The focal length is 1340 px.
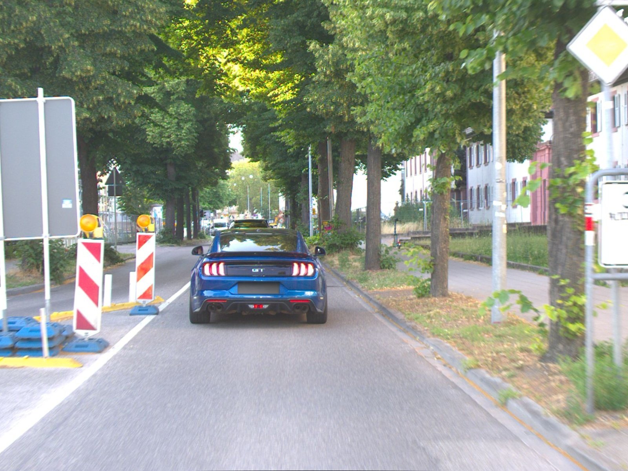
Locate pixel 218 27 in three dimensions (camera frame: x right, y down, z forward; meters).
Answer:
(-3.43, -7.37, 47.95)

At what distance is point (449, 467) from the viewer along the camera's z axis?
8.29 metres

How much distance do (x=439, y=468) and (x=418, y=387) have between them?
154 inches

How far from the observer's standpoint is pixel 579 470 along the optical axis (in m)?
8.17

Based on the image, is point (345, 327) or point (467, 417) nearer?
point (467, 417)

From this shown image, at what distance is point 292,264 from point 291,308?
0.57 metres

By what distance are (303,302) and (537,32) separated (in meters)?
6.67

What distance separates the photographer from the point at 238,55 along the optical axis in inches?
1905

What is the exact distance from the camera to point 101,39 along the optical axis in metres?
39.2

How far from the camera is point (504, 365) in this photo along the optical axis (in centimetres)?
1261

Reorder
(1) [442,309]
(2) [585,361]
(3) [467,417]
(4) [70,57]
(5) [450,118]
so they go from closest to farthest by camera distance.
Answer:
1. (3) [467,417]
2. (2) [585,361]
3. (1) [442,309]
4. (5) [450,118]
5. (4) [70,57]

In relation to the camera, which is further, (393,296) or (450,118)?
(393,296)

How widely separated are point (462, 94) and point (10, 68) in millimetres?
14328

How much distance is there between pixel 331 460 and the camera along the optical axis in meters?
8.56

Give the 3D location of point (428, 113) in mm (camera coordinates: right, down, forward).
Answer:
(1805, -1916, 21260)

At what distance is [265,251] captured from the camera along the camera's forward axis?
58.2ft

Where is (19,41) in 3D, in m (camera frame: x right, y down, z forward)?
(-6.68, -4.37, 30.45)

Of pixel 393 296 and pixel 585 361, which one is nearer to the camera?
pixel 585 361

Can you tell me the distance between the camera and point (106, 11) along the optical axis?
33.0 metres

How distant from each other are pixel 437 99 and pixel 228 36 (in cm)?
3012

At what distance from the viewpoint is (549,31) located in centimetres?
1117

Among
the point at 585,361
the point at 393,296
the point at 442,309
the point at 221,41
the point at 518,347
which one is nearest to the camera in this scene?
the point at 585,361

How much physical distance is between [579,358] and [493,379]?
32.7 inches
